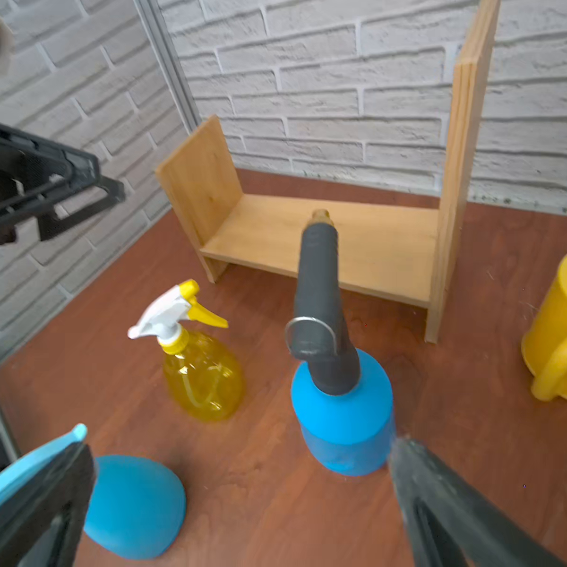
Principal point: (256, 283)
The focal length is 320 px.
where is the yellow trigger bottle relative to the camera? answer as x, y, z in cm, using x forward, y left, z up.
(37.4, 5.0, -10.1)
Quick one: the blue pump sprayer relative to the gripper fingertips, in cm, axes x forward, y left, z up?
(17.7, -8.2, -4.1)
